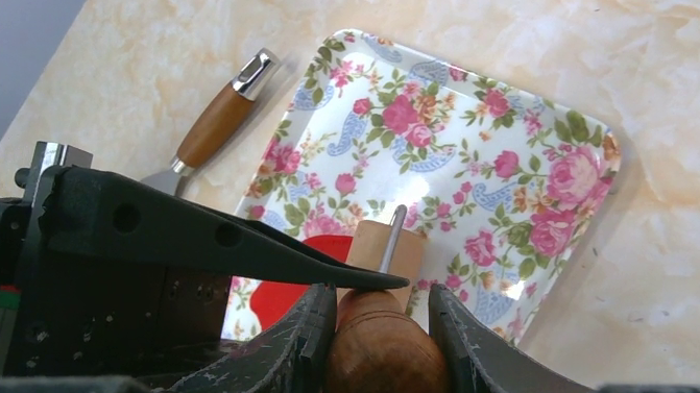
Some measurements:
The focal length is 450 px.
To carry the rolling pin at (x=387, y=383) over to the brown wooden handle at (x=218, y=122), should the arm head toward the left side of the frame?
yes

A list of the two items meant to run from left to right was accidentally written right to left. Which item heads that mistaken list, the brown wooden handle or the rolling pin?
the rolling pin

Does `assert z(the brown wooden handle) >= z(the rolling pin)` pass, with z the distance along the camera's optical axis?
yes

